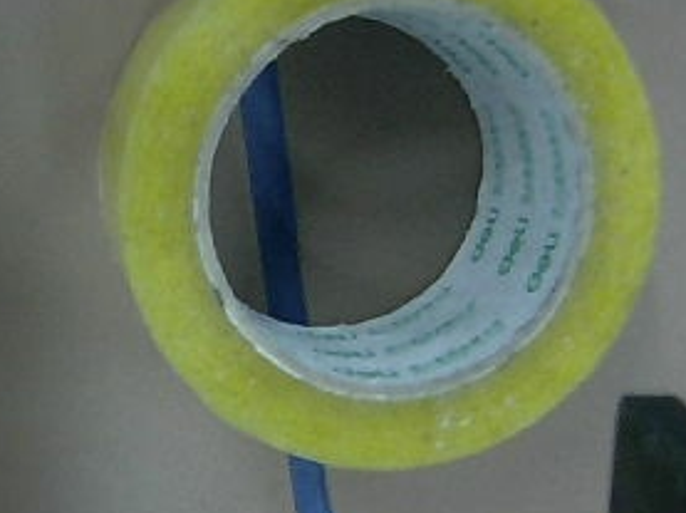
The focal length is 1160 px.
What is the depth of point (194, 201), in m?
0.221
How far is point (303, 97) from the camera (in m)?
0.273
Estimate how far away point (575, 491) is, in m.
0.292
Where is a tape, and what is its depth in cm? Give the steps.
Position in the image: (424, 382)
Endpoints: (129, 282), (646, 104)
Apparent size = √((646 − 129)² + (282 − 104)²) = 547 px
Physical size ≈ 11.0 cm
Distance from the camera = focal length × physical size / apparent size = 1160 × 11.0 / 547 = 23.3 cm
